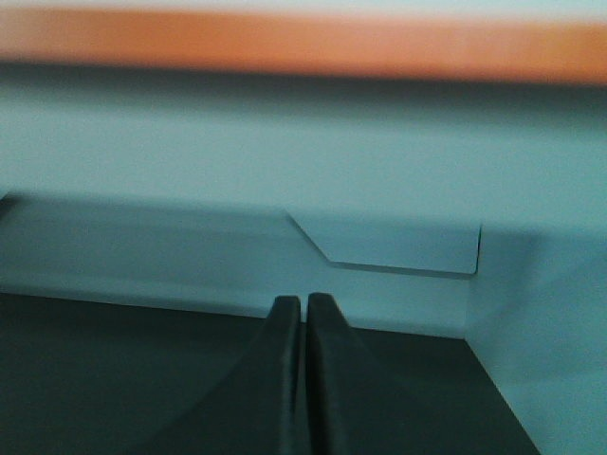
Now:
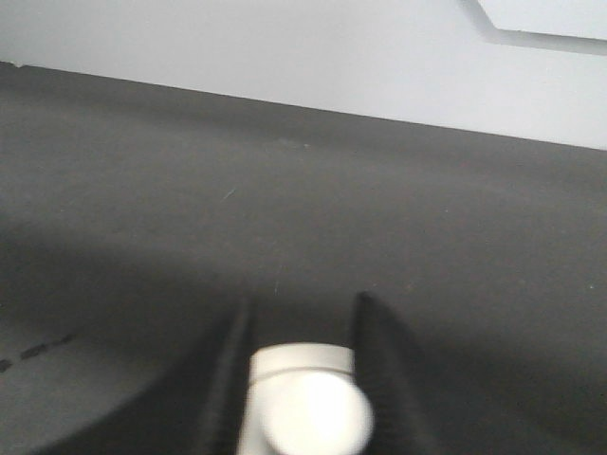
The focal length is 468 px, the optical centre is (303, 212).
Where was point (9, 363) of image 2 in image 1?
out of view
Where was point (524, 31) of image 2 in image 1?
[345, 262]
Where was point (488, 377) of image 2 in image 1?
out of view
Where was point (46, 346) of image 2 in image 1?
out of view
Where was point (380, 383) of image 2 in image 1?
on the gripper
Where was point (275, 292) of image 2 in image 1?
hidden
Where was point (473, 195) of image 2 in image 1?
hidden
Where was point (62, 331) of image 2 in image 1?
out of view
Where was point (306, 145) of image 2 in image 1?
[206, 343]
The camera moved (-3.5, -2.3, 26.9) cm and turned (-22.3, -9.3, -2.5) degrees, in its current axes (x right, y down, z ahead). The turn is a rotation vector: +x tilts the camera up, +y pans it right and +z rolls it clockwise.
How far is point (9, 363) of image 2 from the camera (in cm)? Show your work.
In image 1: out of view, so can't triangulate
Estimated depth ≈ 23.6 cm
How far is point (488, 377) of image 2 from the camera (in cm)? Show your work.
In image 1: out of view, so can't triangulate
Estimated depth ≈ 25.3 cm
